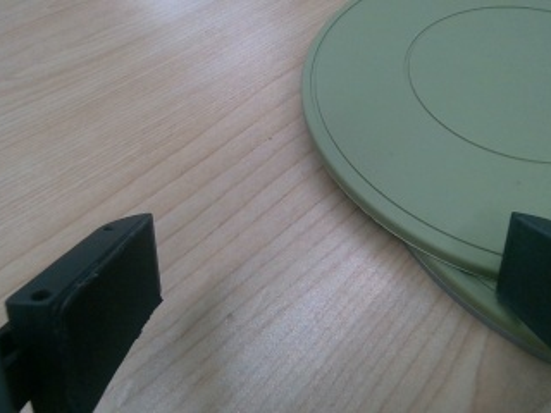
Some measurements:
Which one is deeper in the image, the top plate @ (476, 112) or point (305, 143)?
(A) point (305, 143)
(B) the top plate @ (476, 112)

A

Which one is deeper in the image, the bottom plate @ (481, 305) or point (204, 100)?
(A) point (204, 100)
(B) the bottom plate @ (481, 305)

A

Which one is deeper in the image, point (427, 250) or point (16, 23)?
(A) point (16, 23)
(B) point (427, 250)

A

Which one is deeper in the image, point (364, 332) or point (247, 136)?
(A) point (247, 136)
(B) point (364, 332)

A

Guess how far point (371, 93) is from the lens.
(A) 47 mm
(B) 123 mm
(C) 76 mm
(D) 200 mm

B

